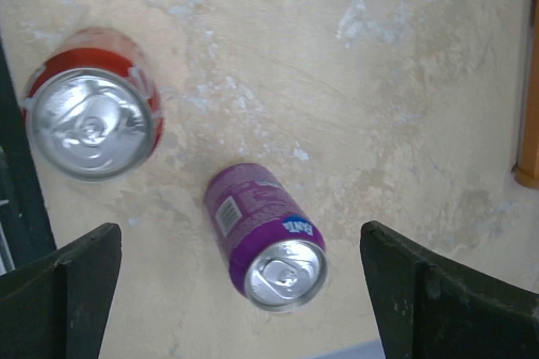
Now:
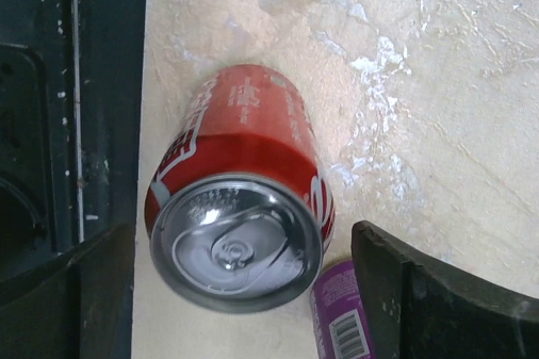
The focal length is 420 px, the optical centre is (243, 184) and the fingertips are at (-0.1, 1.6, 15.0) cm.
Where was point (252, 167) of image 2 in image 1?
[83, 65]
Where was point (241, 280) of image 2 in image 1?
[105, 153]
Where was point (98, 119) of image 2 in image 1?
out of view
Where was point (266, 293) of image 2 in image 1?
[128, 163]
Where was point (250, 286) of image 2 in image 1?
[113, 158]
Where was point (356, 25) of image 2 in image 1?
out of view
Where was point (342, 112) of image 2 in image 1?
[175, 51]
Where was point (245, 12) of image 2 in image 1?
out of view
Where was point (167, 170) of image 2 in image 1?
[30, 89]
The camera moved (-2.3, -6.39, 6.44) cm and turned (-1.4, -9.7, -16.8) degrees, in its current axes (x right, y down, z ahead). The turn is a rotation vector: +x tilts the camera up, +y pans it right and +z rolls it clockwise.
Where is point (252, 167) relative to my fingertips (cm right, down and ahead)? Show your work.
In image 1: (83, 65)
Lens distortion: small
Without the rotation = (83, 65) rotated by (1.4, 9.7, 16.8) degrees = (199, 29)
Parallax in y = 29 - 167 = -138 px
Pixels from centre = 29 - 184 = -155 px
Depth = (focal length * move down - pixels from centre * move ahead) / parallax = (420 * (-6.39) - (-155) * 6.44) / (-138) = (-2683.8 - (-998.2)) / (-138) = -1685.6 / (-138) = 12.2 cm
Right of the camera = (x - centre x) * depth / focal length = (252 - 243) * 12.2 / 420 = 0.3 cm
Down from the camera = (y - centre y) * depth / focal length = (167 - 184) * 12.2 / 420 = -0.5 cm
Offset = (right, down, depth) - fingertips = (0.3, -0.5, 12.2) - (-0.1, 1.6, 15.0) = (0.4, -2.1, -2.8) cm
Between the fingers? no
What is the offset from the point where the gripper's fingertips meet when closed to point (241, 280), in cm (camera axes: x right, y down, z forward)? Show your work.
In image 1: (105, 153)
Lens distortion: small
Without the rotation = (105, 153) rotated by (1.4, 9.7, 16.8) degrees = (195, 117)
Parallax in y = 117 - 280 = -163 px
Pixels from centre = 117 - 184 = -67 px
Depth = (focal length * move down - pixels from centre * move ahead) / parallax = (420 * (-6.39) - (-67) * 6.44) / (-163) = (-2683.8 - (-431.48)) / (-163) = -2252.32 / (-163) = 13.8 cm
Right of the camera = (x - centre x) * depth / focal length = (241 - 243) * 13.8 / 420 = -0.1 cm
Down from the camera = (y - centre y) * depth / focal length = (280 - 184) * 13.8 / 420 = 3.2 cm
Offset = (right, down, depth) - fingertips = (-0.1, 3.2, 13.8) - (-0.1, 1.6, 15.0) = (0.0, 1.6, -1.2) cm
Between the fingers? yes
